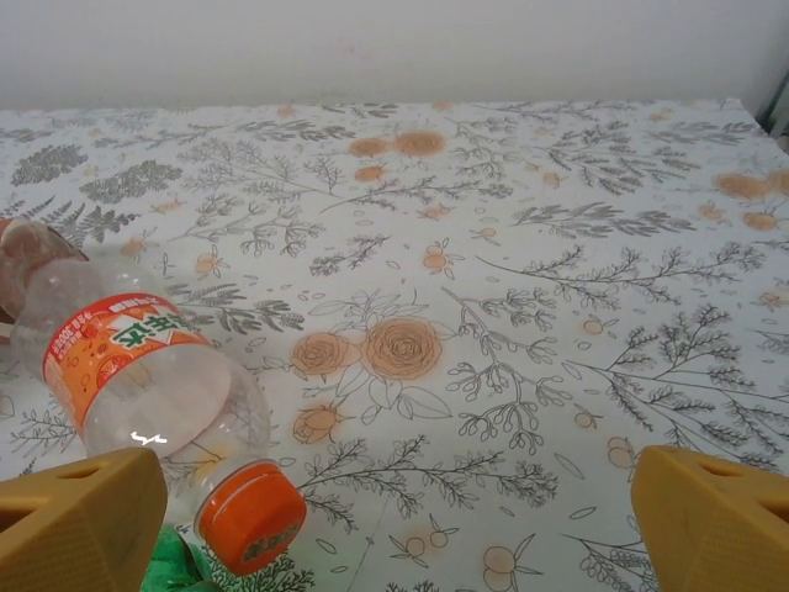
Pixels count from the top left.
[request] How far is the green bottle laterally from where the fingertips are (mm)?
[reply] Left by 61 millimeters.
[request] How far past the fingertips, in the pointing direction, is the green bottle (mm)?
[reply] Approximately 18 millimeters.
